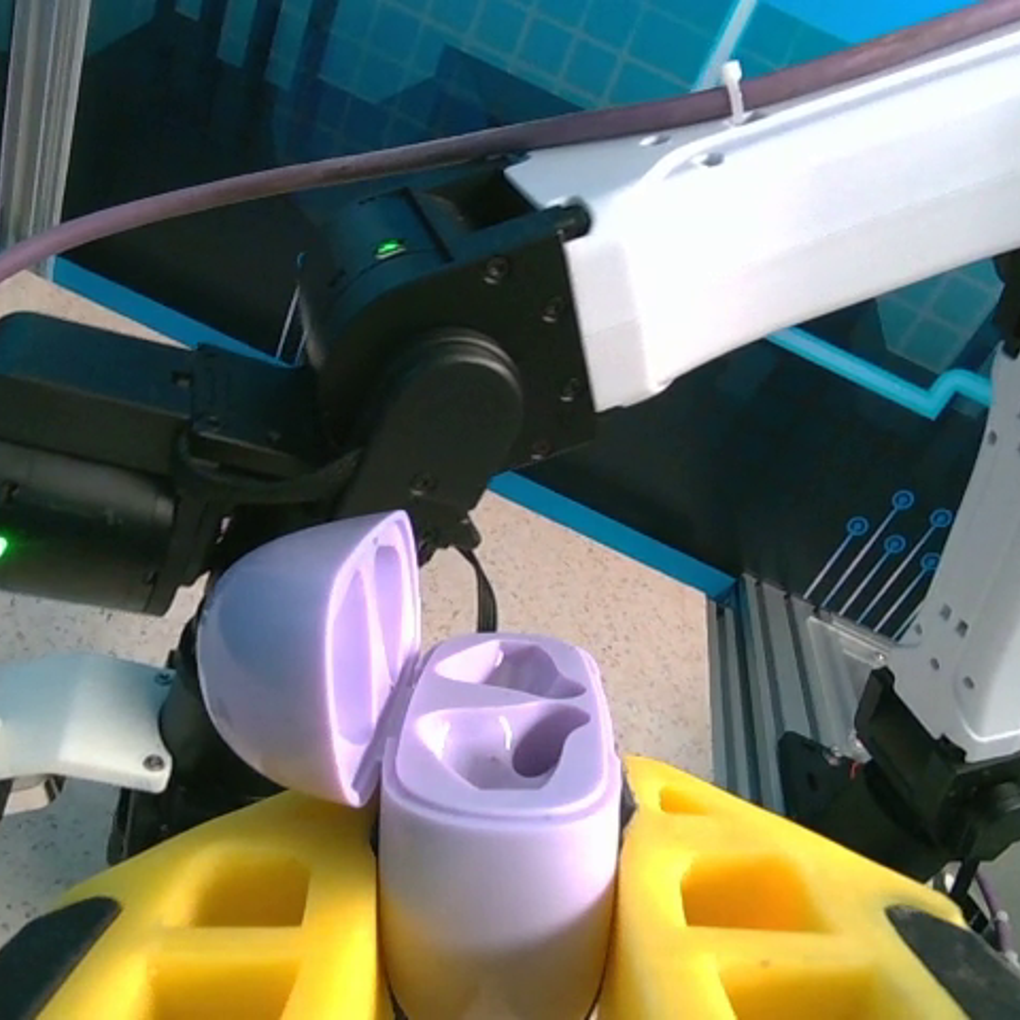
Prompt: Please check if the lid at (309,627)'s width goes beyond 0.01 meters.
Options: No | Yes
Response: Yes

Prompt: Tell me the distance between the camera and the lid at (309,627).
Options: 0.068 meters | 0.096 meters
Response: 0.068 meters

